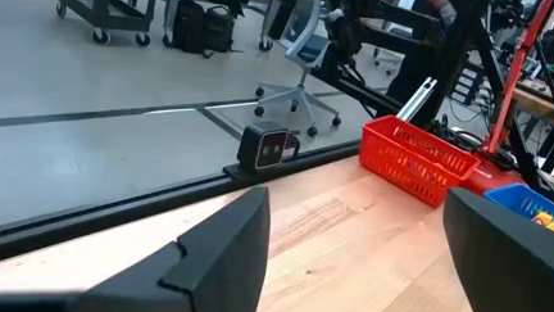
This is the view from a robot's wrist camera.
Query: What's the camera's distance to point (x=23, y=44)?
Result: 2.84 meters
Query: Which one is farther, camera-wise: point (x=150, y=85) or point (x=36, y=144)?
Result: Point (x=150, y=85)
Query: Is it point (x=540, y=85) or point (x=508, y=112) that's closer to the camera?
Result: Point (x=508, y=112)
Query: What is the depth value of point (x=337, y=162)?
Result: 0.56 meters
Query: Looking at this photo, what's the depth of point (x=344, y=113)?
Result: 3.34 meters
